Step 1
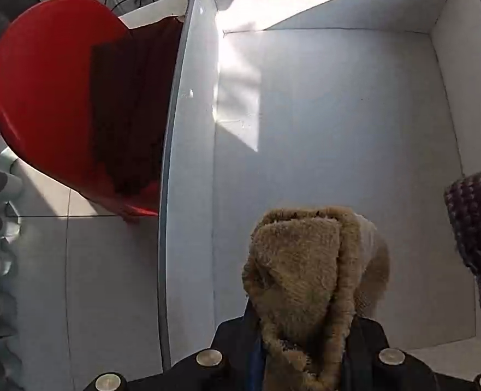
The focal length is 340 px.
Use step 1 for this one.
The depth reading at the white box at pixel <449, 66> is 23.0cm.
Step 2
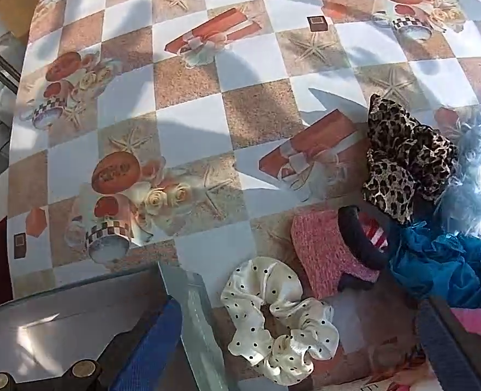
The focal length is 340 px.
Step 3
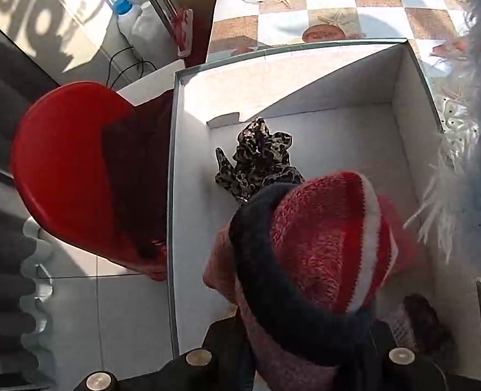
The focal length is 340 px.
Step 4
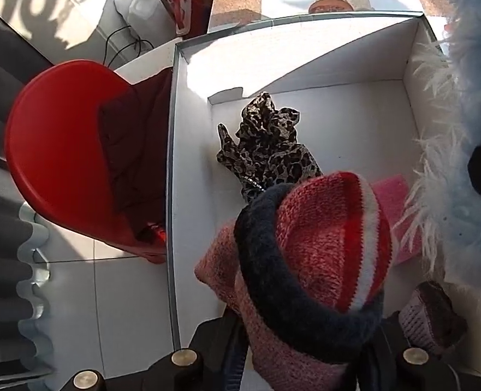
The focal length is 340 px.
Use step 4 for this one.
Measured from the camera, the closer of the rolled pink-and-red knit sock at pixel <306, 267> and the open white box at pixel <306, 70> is the rolled pink-and-red knit sock.
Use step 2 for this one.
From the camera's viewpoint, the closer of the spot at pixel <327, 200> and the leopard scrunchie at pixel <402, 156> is the leopard scrunchie at pixel <402, 156>.
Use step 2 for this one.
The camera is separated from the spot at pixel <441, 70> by 29.4cm.
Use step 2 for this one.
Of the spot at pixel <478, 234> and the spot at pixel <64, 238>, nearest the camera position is the spot at pixel <478, 234>.
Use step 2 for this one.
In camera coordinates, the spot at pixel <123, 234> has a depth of 28.5cm.
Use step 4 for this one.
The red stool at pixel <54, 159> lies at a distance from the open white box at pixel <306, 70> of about 43.3cm.
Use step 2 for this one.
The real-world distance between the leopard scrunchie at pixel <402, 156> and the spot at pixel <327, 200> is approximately 7.3cm.
